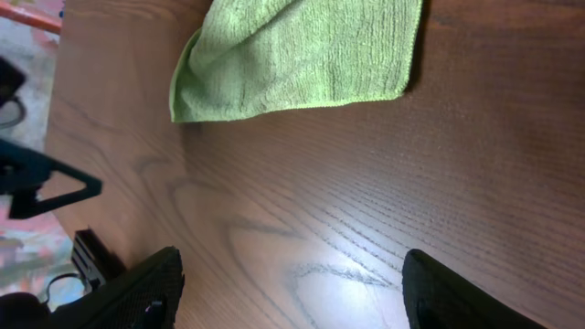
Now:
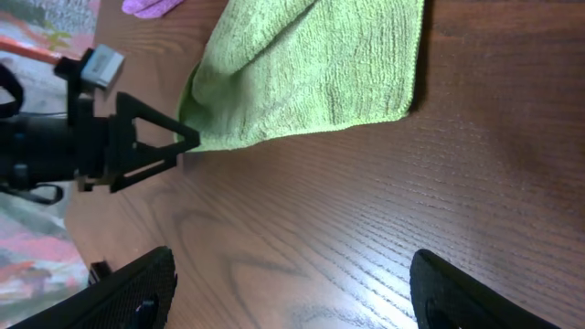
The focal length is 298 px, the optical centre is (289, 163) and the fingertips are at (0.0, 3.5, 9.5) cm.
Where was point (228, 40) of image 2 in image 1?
[231, 12]
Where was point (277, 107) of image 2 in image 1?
[279, 81]
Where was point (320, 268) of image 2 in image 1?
[315, 230]
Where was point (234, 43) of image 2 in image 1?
[237, 16]
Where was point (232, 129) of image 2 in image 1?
[231, 101]
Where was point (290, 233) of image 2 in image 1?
[286, 199]
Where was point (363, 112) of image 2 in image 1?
[362, 90]
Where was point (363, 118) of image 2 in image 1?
[361, 96]
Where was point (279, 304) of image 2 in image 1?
[275, 263]
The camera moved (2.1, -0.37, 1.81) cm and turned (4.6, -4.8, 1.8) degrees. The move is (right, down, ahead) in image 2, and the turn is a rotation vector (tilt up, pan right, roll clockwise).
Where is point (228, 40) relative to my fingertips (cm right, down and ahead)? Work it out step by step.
In image 1: (231, 12)
Lens distortion: small
With the camera's turn undone = (231, 12) rotated by (-4.6, 4.8, -1.8) degrees = (254, 44)
Shift in x = 254 - 228 = 26 px
Pixels from centre = 254 - 289 = -35 px
Depth = (focal length * move right - pixels from centre * move ahead) / shift = (298 * 2.1 - (-35) * 1.81) / 26 = (625.8 - (-63.35)) / 26 = 689.15 / 26 = 26.5 cm
Right of the camera = (x - centre x) * depth / focal length = (228 - 289) * 26.5 / 298 = -5.4 cm
Down from the camera = (y - centre y) * depth / focal length = (40 - 163) * 26.5 / 298 = -10.9 cm
From the fingertips = (right, down, depth) - fingertips = (-5.4, -10.9, 26.5) - (0.0, 3.5, 9.5) = (-5.4, -14.4, 17.0) cm
Between the fingers? no
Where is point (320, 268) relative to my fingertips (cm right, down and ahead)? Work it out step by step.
In image 1: (315, 230)
Lens distortion: small
With the camera's turn undone = (315, 230) rotated by (-4.6, 4.8, -1.8) degrees = (344, 255)
Shift in x = 344 - 320 = 24 px
Pixels from centre = 344 - 289 = 55 px
Depth = (focal length * move right - pixels from centre * move ahead) / shift = (298 * 2.1 - 55 * 1.81) / 24 = (625.8 - 99.55) / 24 = 526.25 / 24 = 21.9 cm
Right of the camera = (x - centre x) * depth / focal length = (320 - 289) * 21.9 / 298 = 2.3 cm
Down from the camera = (y - centre y) * depth / focal length = (268 - 163) * 21.9 / 298 = 7.7 cm
From the fingertips = (right, down, depth) - fingertips = (2.3, 7.7, 21.9) - (0.0, 3.5, 9.5) = (2.3, 4.2, 12.4) cm
Between the fingers? no
